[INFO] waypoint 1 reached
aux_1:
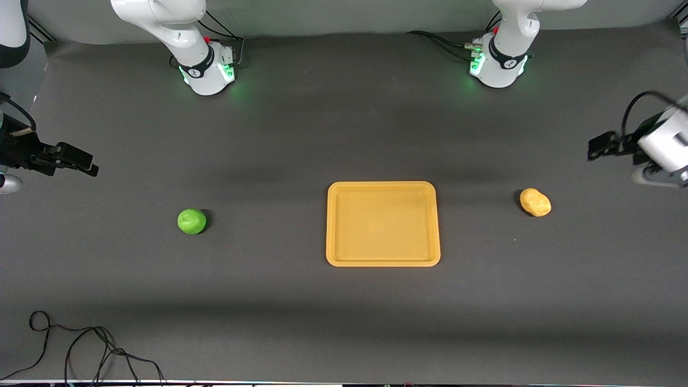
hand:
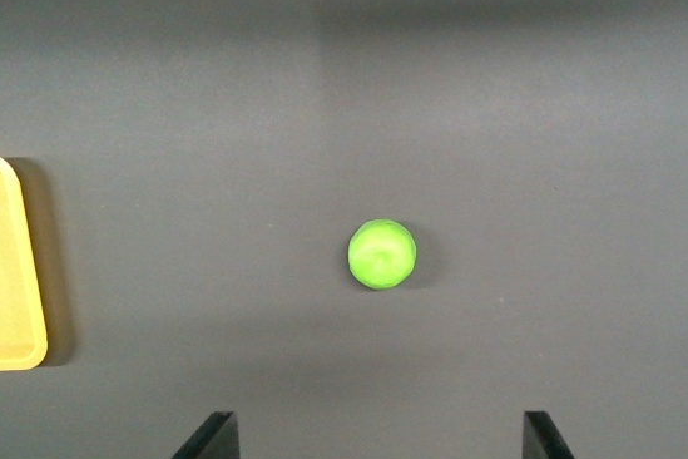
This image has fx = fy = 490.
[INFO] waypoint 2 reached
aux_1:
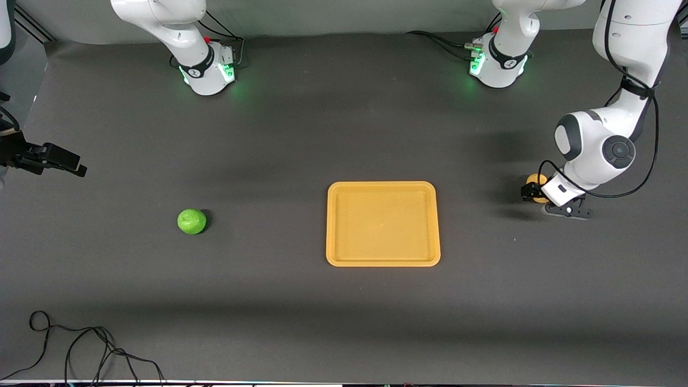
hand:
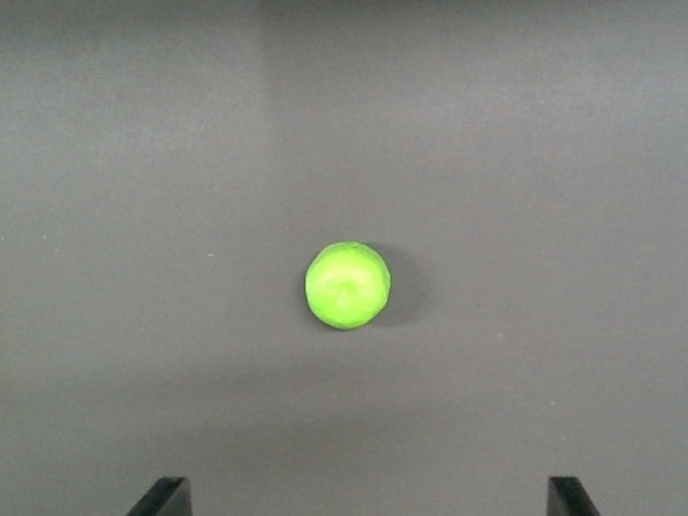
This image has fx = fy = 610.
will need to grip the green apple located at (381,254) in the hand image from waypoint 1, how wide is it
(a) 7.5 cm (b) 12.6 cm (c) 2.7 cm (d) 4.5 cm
(a) 7.5 cm

